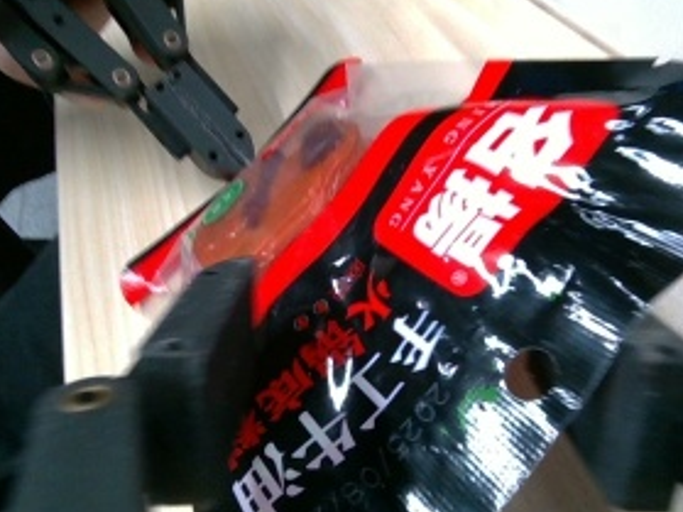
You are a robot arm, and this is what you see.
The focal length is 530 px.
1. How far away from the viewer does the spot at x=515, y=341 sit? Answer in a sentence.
Along the camera's viewing axis, the spot at x=515, y=341 is 82 millimetres out.
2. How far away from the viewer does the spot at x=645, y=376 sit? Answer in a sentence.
Along the camera's viewing axis, the spot at x=645, y=376 is 65 millimetres out.
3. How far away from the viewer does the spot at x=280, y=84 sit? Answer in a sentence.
Along the camera's viewing axis, the spot at x=280, y=84 is 219 millimetres out.
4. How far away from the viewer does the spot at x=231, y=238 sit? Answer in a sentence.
Along the camera's viewing axis, the spot at x=231, y=238 is 146 millimetres out.
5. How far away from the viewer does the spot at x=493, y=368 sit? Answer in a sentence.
Along the camera's viewing axis, the spot at x=493, y=368 is 82 millimetres out.
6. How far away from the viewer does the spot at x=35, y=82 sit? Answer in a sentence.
Along the camera's viewing axis, the spot at x=35, y=82 is 170 millimetres out.
